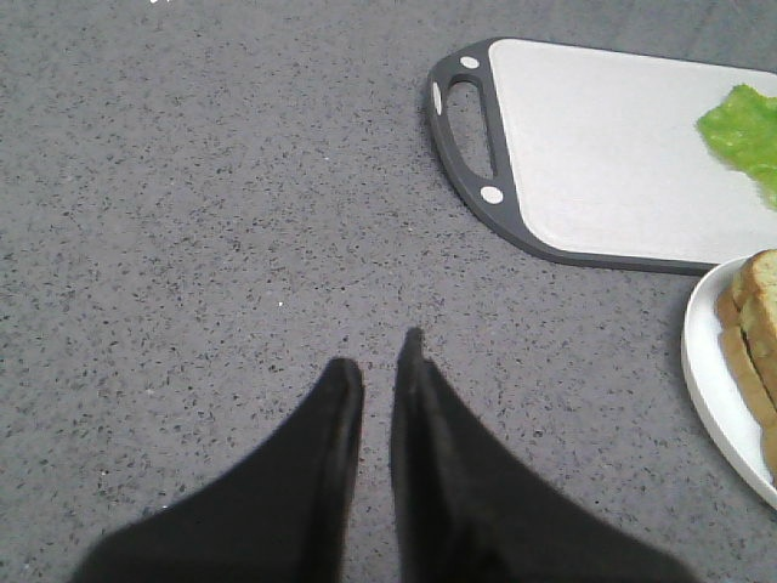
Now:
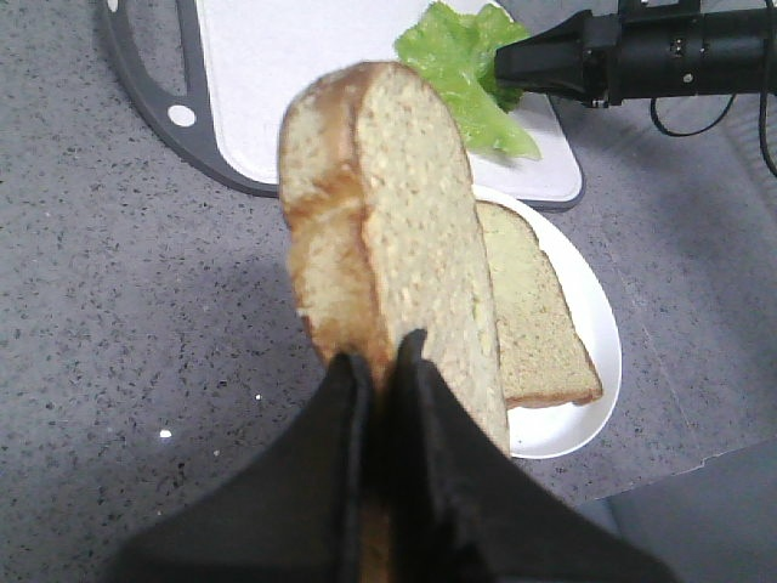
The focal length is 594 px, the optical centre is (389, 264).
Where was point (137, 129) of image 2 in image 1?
[455, 207]
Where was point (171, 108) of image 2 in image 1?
[483, 189]
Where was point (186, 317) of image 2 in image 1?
[502, 367]
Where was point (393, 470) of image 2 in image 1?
on the gripper
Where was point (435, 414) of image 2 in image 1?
on the gripper
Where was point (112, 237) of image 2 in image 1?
[438, 293]
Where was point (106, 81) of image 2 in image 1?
[430, 171]
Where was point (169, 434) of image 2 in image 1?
hidden
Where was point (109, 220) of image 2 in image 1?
[436, 279]
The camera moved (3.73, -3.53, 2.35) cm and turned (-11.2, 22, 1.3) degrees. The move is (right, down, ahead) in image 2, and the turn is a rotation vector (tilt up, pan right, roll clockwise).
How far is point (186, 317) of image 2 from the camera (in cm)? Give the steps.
Match in image 1: (502, 367)
Lens distortion: small
Without the rotation = (502, 367) rotated by (11.2, -22, -1.3) degrees = (271, 249)
Parallax in x = 271 - 186 = 85 px
Pixels from centre = 271 - 389 = -118 px
Depth = (focal length * move right - pixels from centre * move ahead) / parallax = (594 * 3.73 - (-118) * 2.35) / 85 = (2215.62 - (-277.3)) / 85 = 2492.92 / 85 = 29.3 cm
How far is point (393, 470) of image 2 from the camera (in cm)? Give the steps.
Match in image 1: it moves with the camera, so can't triangulate
Depth ≈ 10.8 cm
